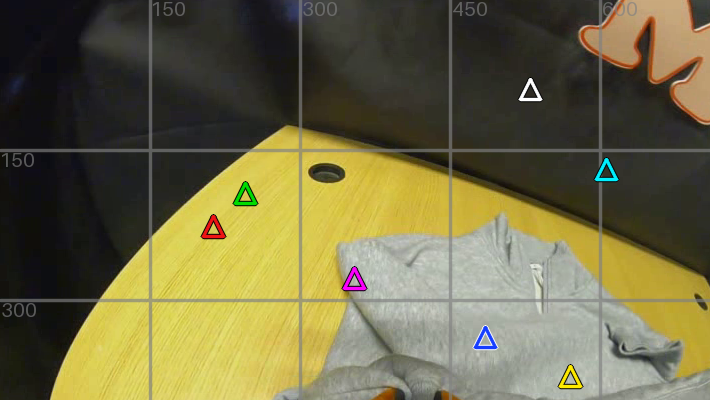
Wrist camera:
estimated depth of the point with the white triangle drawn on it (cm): 37.0
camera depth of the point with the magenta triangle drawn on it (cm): 28.3
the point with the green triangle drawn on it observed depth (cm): 41.2
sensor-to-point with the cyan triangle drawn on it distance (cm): 41.0
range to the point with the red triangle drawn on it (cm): 35.4
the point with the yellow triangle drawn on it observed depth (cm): 19.9
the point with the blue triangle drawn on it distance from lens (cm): 22.8
